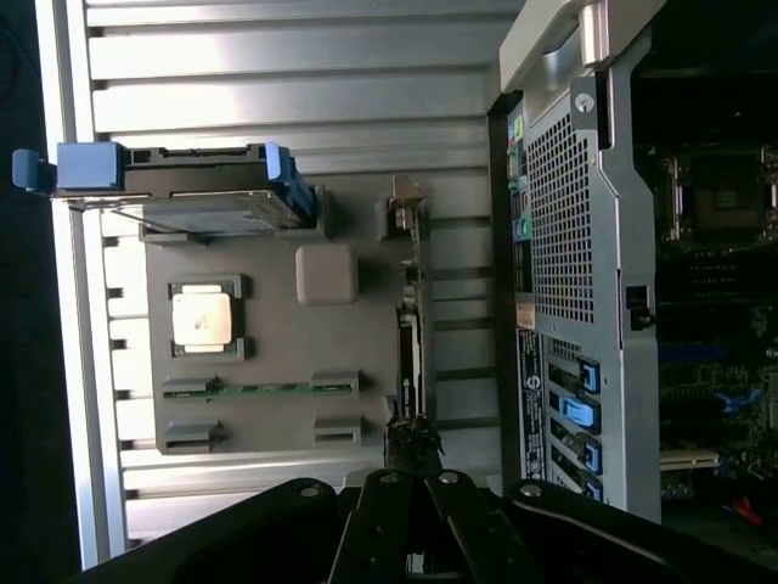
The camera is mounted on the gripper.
How far should the jaws open to grab the grey block at (328, 276) (meters)? Roughly is fine. Answer in a sentence.

A gripper closing on the grey block at (328, 276) needs an opening of about 0.03 meters.

